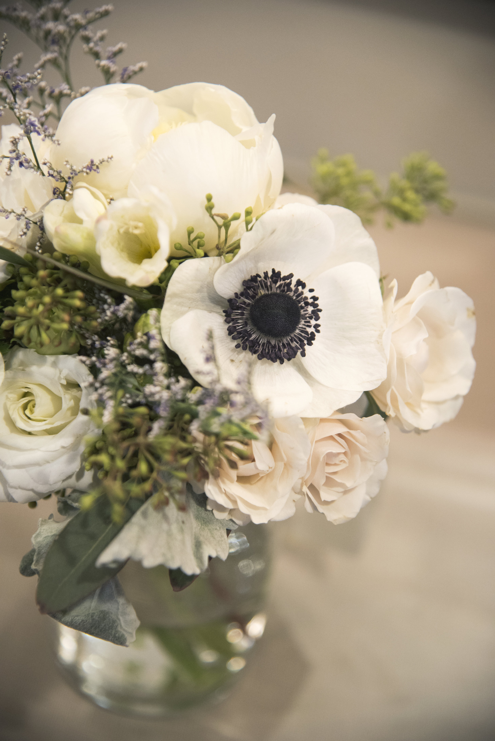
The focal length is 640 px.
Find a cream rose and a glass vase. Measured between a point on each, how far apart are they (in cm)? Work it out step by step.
Cream rose: pixel (427, 354), depth ≈ 25.1 cm
Glass vase: pixel (177, 635), depth ≈ 31.2 cm
Difference in the image plane ≈ 17.2 cm
Depth difference = 31.2 − 25.1 = 6.1 cm
Straight-line distance = √(difference in the image plane² + depth difference²) = √(17.2² + 6.1²) = 18.2 cm
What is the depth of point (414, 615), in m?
0.38
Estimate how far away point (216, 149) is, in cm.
20.7
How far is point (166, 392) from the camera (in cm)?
19.3
